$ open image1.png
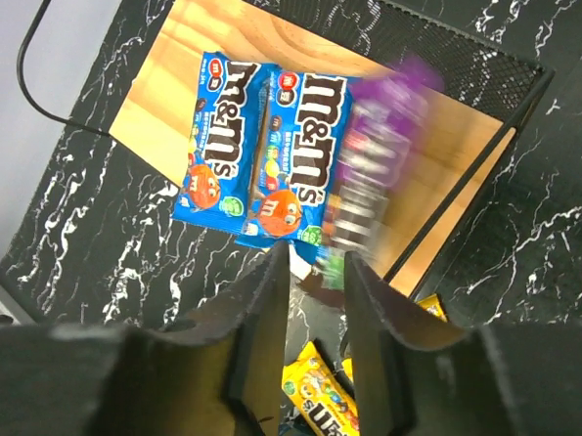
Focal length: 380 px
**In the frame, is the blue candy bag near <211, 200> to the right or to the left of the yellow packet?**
left

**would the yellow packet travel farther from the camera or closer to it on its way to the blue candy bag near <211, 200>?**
closer

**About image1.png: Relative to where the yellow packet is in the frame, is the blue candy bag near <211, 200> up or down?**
up

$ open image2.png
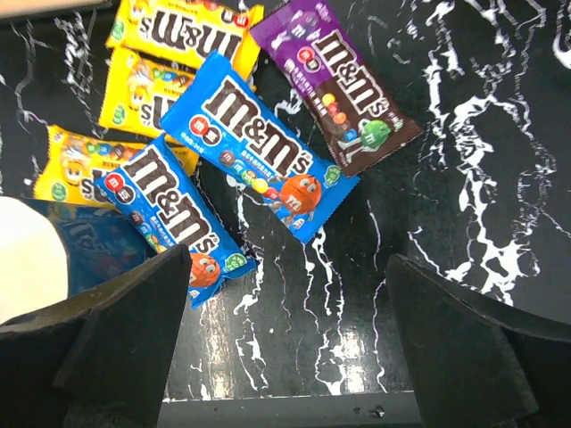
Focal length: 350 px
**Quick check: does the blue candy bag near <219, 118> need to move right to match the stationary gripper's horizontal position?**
yep

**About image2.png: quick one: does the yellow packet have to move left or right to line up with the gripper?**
right

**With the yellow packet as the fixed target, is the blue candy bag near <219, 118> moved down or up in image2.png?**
up

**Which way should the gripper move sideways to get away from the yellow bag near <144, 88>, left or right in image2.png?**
right

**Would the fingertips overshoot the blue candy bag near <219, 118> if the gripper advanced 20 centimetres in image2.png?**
yep

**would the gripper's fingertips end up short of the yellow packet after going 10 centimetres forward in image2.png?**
yep

